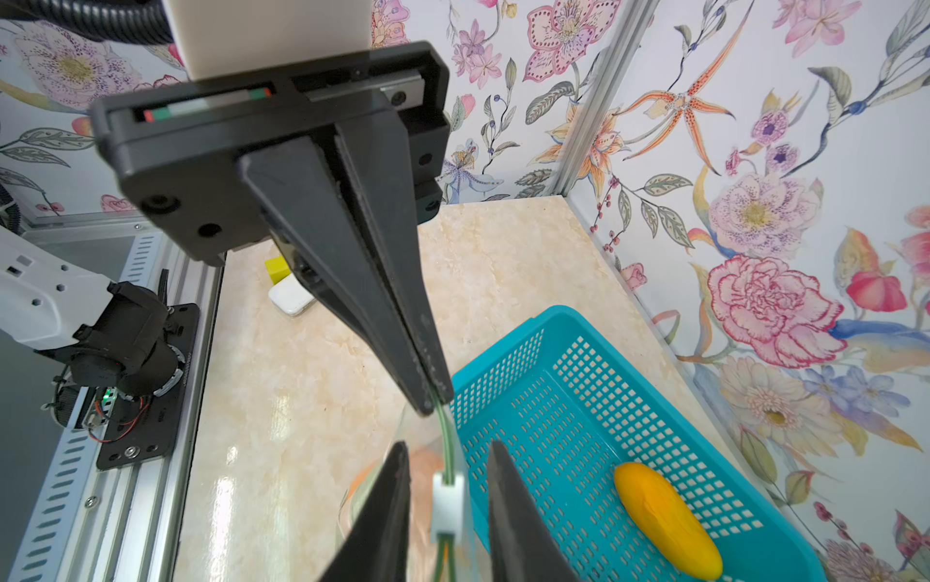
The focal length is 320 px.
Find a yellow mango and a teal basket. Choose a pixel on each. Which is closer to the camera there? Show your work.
Yellow mango: pixel (650, 500), depth ≈ 37.3 cm
Teal basket: pixel (550, 395), depth ≈ 48.1 cm
Comparison: 37.3 < 48.1
Closer: yellow mango
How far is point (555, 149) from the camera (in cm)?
73.2
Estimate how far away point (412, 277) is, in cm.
9.1
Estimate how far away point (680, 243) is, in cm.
54.3
